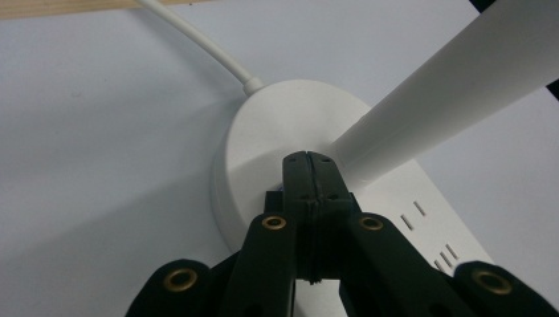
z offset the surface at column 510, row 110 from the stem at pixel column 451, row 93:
0.231m
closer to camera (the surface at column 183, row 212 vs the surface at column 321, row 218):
the surface at column 321, row 218
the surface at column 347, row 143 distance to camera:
0.094m
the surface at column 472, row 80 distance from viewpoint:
0.068m
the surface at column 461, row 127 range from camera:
0.076m
